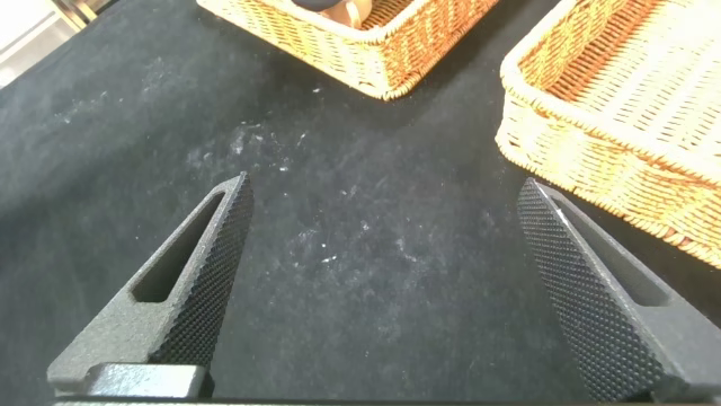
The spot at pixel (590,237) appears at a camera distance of 9.7 cm.
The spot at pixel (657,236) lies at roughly 21.4 cm from the camera.
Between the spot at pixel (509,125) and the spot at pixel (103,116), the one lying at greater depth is the spot at pixel (103,116).
